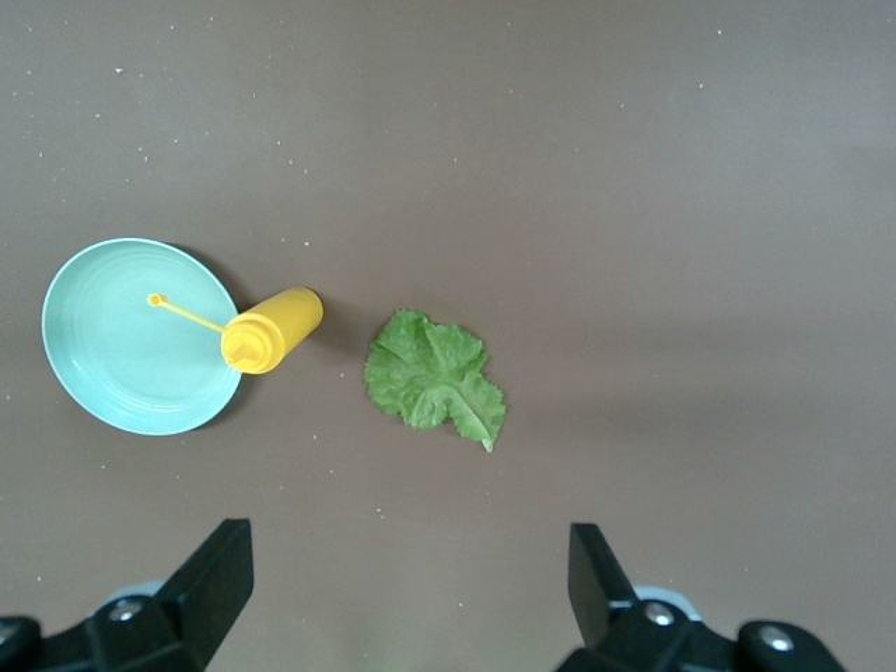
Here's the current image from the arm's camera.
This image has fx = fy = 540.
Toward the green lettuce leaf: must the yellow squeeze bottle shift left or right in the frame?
right
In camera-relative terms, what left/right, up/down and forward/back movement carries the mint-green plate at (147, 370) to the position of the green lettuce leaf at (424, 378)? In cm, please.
right by 29, then down by 1, then back by 1
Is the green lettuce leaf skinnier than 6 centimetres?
no
